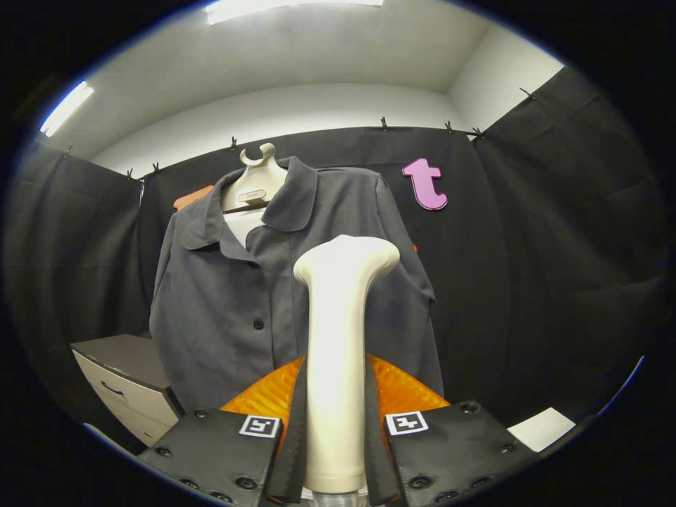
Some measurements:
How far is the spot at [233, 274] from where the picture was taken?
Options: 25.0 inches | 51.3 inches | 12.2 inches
12.2 inches
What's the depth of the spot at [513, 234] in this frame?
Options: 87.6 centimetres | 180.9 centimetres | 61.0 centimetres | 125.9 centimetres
87.6 centimetres
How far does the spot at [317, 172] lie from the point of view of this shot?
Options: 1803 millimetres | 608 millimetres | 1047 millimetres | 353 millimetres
353 millimetres
